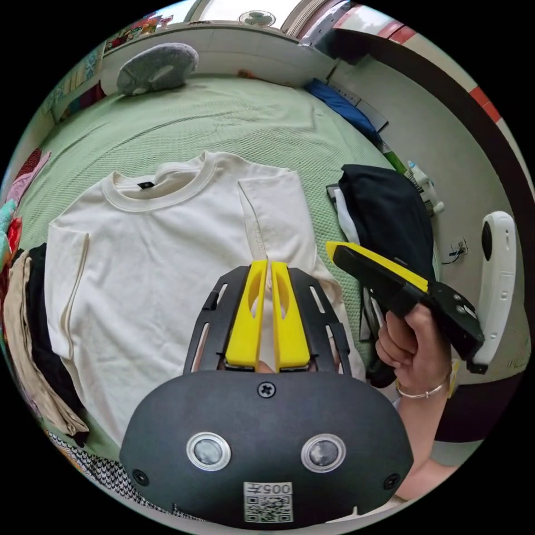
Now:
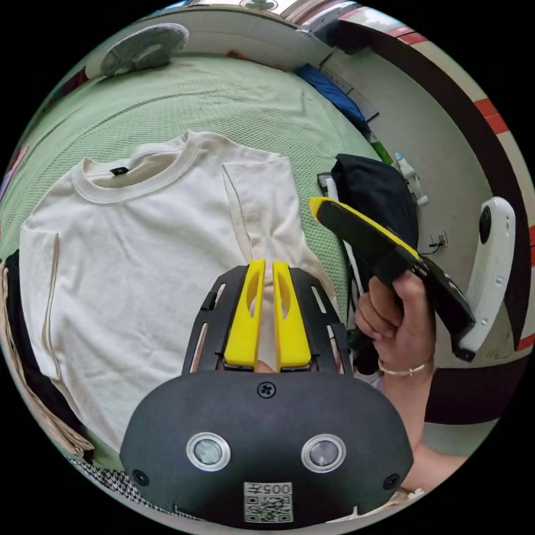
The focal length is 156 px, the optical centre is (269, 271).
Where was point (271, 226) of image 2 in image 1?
[284, 236]
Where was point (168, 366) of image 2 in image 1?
[176, 358]
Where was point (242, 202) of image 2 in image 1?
[258, 214]
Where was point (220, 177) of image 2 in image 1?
[236, 192]
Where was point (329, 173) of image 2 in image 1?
[337, 184]
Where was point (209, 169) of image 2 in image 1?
[226, 185]
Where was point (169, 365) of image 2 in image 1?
[178, 357]
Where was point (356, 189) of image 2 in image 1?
[362, 197]
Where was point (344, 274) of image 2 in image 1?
[356, 282]
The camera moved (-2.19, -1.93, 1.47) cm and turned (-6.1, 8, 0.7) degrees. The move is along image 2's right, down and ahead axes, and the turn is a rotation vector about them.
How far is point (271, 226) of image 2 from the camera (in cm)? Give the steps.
Same point in image 1: (284, 236)
Lens distortion: small
Without the rotation = (284, 236) rotated by (6.1, -8, -0.7) degrees = (262, 218)
Disparity in x = 262 - 271 = -9 px, too small to triangulate
Estimated depth ~ 25.8 cm
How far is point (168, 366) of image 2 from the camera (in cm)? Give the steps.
Same point in image 1: (176, 358)
Lens distortion: too large to triangulate
Estimated depth ~ 16.4 cm
